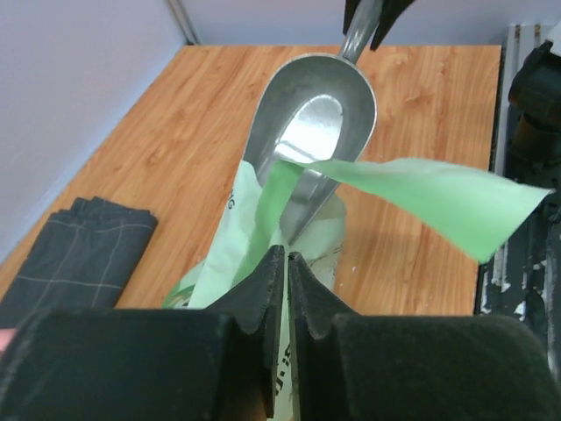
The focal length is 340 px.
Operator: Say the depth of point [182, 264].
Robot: 0.490 m
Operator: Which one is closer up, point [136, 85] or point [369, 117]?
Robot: point [369, 117]
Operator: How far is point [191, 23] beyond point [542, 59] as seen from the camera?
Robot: 0.506 m
